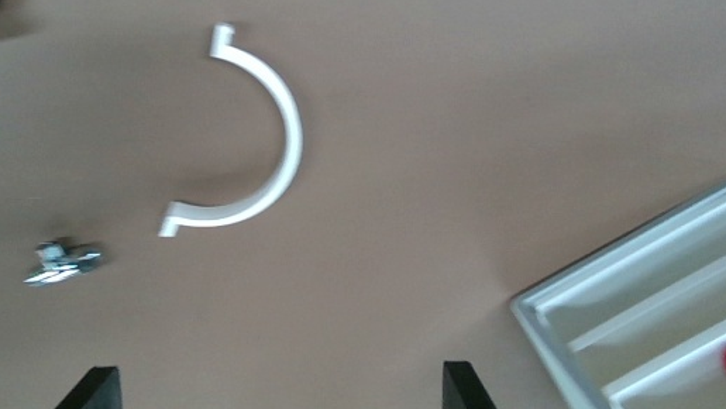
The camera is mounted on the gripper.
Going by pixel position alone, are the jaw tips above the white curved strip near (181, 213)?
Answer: No.
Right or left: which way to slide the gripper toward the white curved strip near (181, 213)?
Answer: Left.
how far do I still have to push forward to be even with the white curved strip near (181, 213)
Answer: 32.4 cm.
